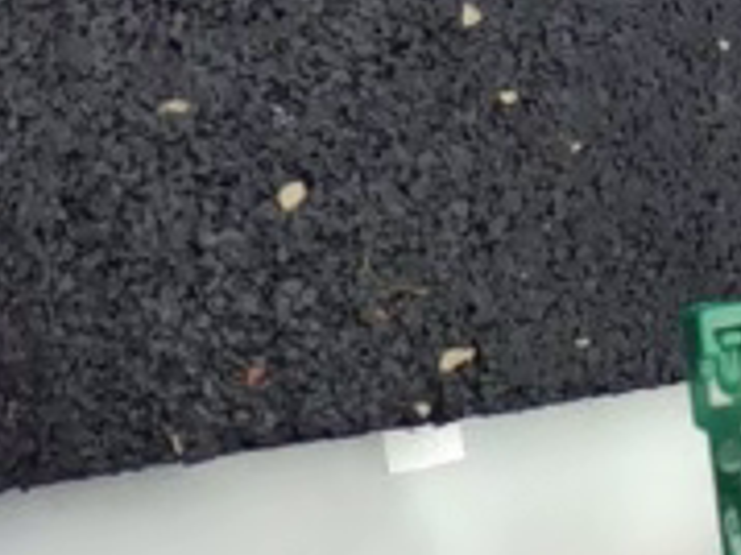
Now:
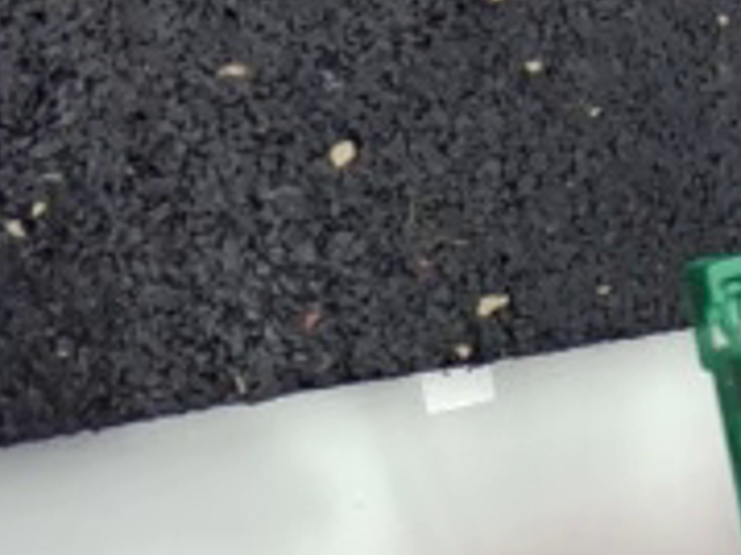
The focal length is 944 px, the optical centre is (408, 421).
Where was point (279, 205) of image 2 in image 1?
[222, 251]
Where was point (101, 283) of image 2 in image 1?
[30, 334]
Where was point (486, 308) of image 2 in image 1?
[449, 362]
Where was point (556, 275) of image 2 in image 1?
[529, 326]
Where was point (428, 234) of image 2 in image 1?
[385, 282]
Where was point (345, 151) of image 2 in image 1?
[295, 192]
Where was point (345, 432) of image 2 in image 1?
[294, 495]
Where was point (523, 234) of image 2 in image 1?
[493, 281]
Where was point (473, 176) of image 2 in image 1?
[438, 218]
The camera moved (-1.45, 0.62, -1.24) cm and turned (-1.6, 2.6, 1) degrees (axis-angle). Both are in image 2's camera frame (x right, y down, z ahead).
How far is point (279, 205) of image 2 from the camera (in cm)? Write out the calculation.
Same point in image 1: (222, 251)
Lens distortion: small
Without the rotation = (222, 251) rotated by (1.6, -2.6, -1) degrees = (173, 225)
Disparity in x = 173 - 279 = -106 px
Pixels from centre = 173 - 408 = -235 px
Depth = (focal length * move right - pixels from centre * move ahead) / disparity = (944 * (-1.45) - (-235) * (-1.24)) / (-106) = (-1368.8 - 291.4) / (-106) = -1660.2 / (-106) = 15.7 cm
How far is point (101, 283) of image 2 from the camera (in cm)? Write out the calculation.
Same point in image 1: (30, 334)
Lens distortion: too large to triangulate
Depth by eye ≈ 14.4 cm
